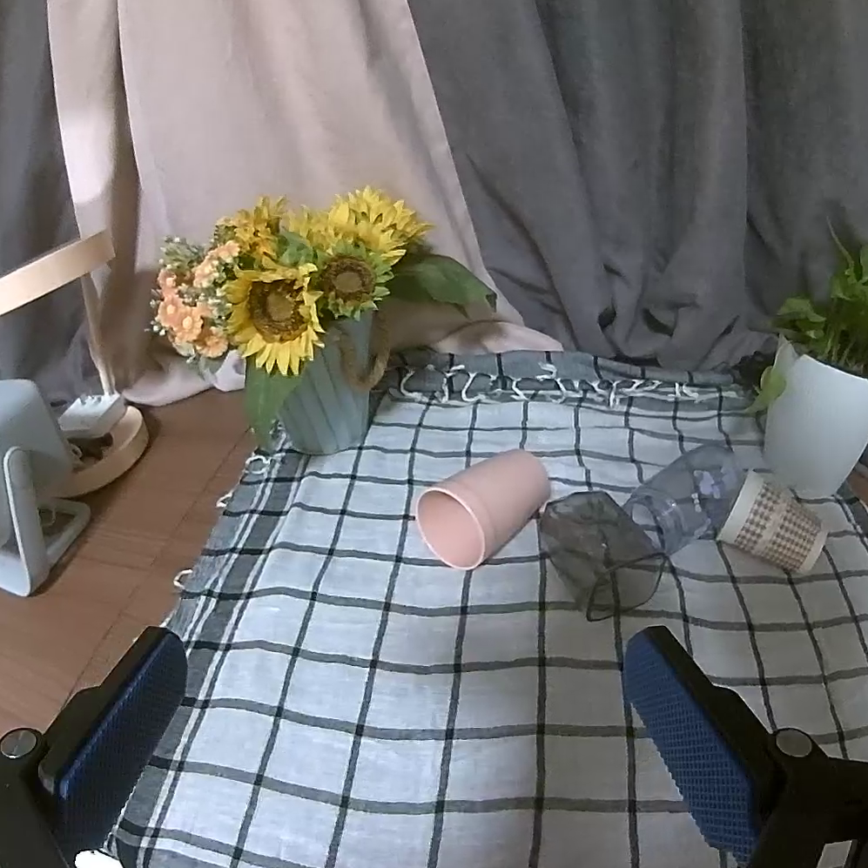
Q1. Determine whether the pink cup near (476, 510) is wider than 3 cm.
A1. yes

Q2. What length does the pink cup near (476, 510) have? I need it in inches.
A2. 4.8 in

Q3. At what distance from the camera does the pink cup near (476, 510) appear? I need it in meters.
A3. 0.401 m

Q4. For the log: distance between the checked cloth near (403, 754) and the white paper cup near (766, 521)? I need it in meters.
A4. 0.340 m

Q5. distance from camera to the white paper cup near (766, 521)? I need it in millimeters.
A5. 374 mm

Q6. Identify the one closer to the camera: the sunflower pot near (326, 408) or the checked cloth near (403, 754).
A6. the checked cloth

